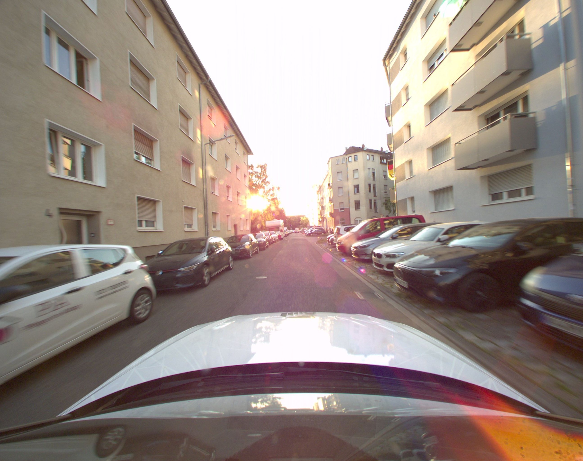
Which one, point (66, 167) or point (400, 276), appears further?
point (66, 167)

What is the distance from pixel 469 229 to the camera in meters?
5.10

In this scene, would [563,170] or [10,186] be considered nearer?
[10,186]

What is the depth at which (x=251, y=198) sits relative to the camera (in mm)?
38266

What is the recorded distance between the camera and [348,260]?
386 inches

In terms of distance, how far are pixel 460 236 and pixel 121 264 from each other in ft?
23.0

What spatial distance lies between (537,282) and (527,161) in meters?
8.61

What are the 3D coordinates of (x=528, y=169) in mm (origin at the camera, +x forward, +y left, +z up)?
(8454, -9035, 2293)

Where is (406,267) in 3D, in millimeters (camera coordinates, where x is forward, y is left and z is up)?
(4357, -2206, -756)

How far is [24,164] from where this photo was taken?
5.61 metres

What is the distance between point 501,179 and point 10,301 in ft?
46.9

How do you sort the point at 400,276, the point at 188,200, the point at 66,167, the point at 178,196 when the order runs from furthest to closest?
the point at 188,200, the point at 178,196, the point at 66,167, the point at 400,276

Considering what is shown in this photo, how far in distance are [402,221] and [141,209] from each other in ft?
42.0

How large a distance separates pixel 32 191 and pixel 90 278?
204 inches

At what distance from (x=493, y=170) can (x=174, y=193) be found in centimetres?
1592

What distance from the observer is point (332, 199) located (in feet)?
168

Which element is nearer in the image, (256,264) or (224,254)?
(224,254)

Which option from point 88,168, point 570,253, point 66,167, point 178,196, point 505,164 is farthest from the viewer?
point 178,196

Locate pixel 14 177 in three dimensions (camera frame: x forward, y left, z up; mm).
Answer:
(5408, 6955, 1255)

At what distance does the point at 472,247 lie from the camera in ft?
13.4

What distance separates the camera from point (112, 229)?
27.0ft

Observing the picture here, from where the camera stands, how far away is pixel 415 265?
419 cm

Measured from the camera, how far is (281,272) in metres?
7.56
